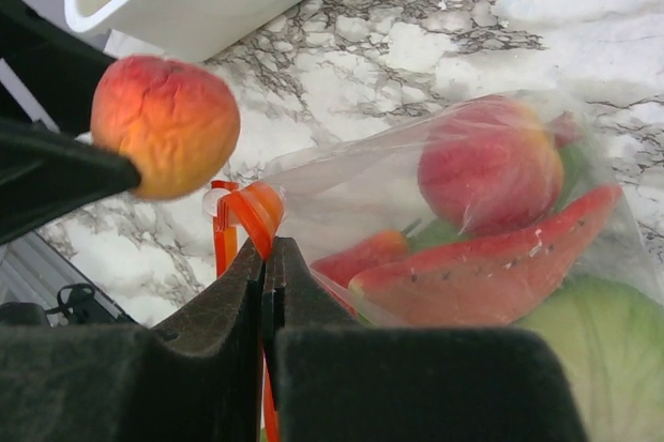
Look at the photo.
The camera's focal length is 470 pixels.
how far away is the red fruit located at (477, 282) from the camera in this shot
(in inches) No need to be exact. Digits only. 12
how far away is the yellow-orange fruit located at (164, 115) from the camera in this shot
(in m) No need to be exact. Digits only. 0.18
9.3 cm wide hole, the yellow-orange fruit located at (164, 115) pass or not Yes.
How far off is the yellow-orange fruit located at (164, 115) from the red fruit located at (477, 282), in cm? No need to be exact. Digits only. 22
